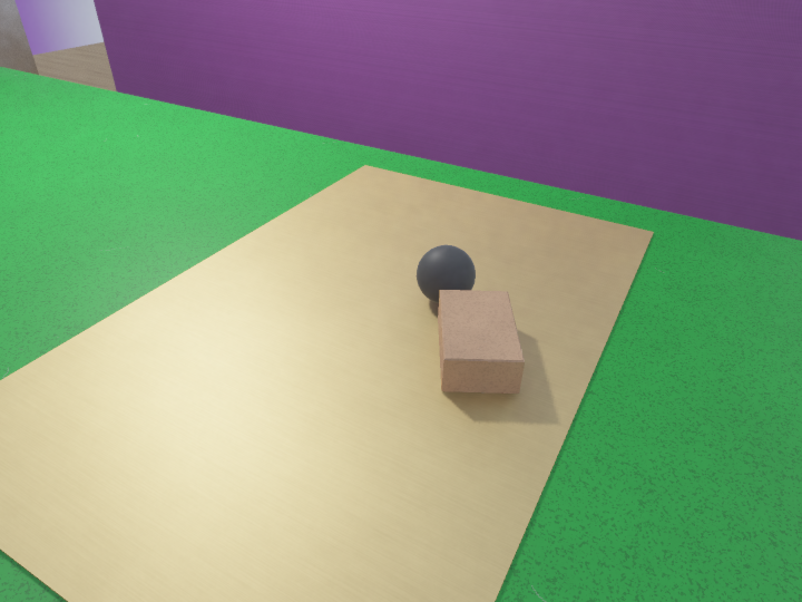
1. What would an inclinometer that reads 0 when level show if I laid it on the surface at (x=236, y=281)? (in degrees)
0
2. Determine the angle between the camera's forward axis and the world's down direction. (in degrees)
56
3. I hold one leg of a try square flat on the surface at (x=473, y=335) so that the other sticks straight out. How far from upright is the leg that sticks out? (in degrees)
0
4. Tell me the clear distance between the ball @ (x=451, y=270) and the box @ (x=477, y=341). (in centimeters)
0.4
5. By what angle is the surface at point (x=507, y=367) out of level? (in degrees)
89
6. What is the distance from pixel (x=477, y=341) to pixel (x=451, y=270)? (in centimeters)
6.3
